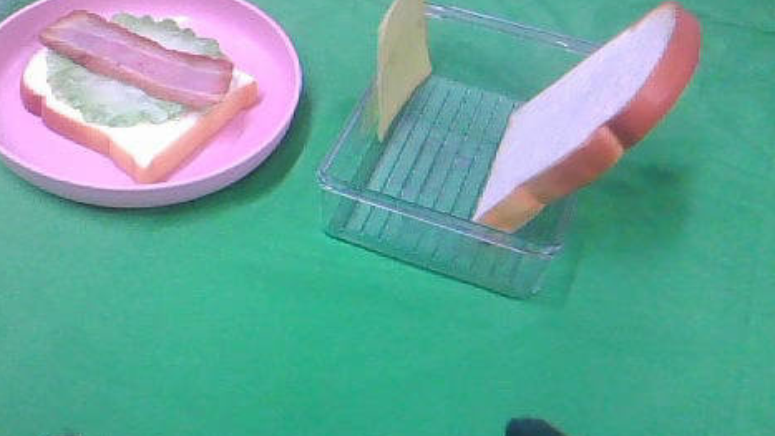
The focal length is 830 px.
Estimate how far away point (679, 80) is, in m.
0.390
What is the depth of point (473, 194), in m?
0.500
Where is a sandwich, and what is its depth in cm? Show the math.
Pixel: (136, 88)
Edges: (44, 30), (215, 135)
Span in the image = √((215 − 44)² + (135 − 30)²) = 201 px
Physical span ≈ 13.0 cm
Distance from the camera = focal length × physical span ÷ span in the image = 830 × 13.0 ÷ 201 = 53.7 cm
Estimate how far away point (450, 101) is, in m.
0.560
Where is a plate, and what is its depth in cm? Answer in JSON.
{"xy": [47, 159], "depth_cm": 49.7}
